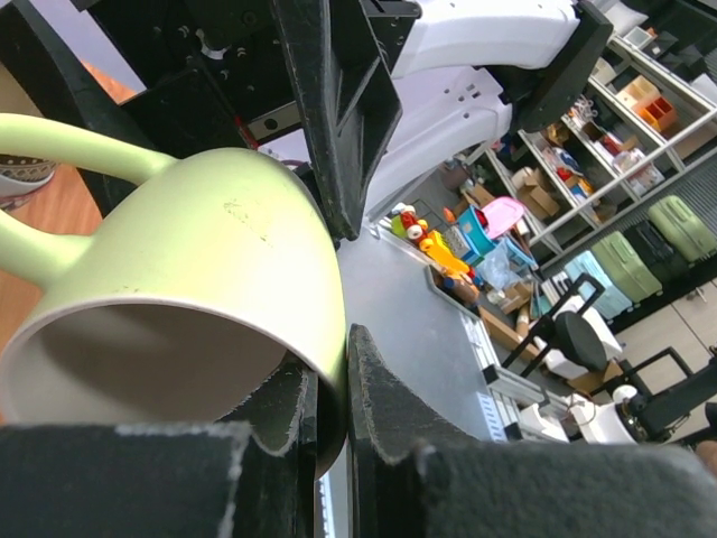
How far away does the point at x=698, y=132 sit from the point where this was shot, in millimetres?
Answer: 3557
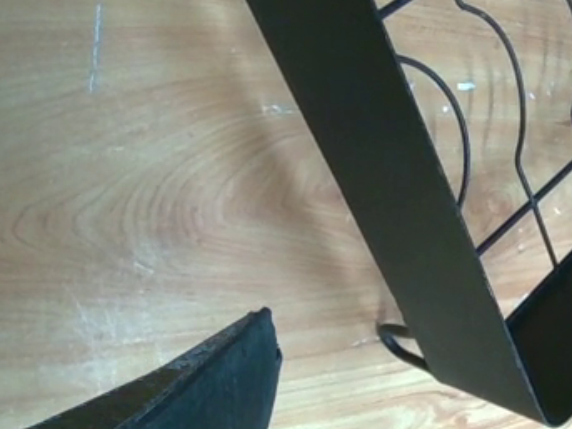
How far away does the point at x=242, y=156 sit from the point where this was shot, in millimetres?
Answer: 227
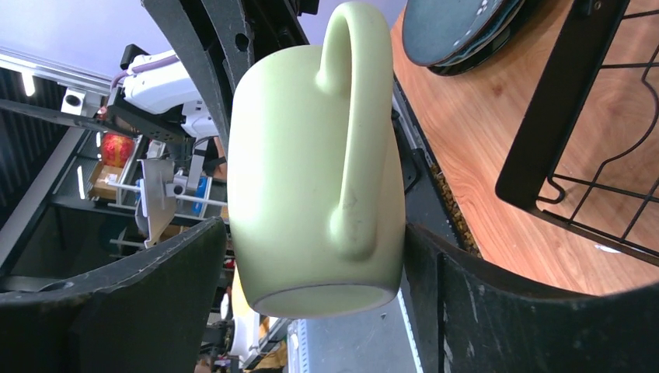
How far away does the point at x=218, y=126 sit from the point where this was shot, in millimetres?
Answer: 183
